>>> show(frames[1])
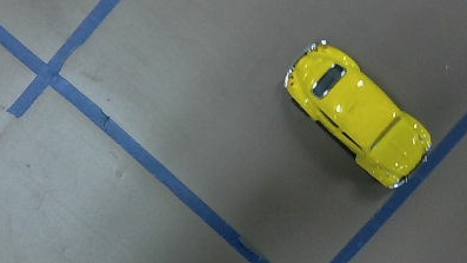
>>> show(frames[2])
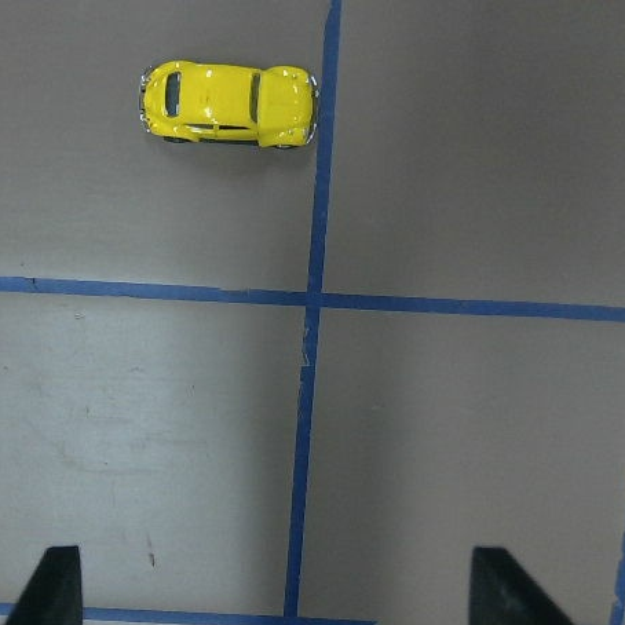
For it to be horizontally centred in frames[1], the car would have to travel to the left.
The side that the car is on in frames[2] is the left.
